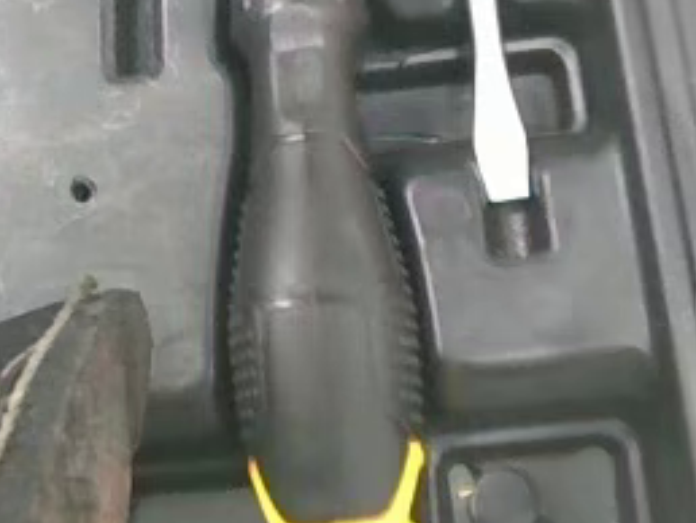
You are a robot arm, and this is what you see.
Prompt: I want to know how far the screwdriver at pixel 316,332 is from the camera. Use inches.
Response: 5.4 in.

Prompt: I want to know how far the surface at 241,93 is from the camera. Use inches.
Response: 6.1 in.

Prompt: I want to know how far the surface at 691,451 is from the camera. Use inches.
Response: 5.2 in.

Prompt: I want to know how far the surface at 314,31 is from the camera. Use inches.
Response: 6.0 in.

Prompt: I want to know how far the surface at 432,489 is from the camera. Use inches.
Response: 5.8 in.

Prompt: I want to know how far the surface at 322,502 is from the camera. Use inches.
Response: 5.2 in.

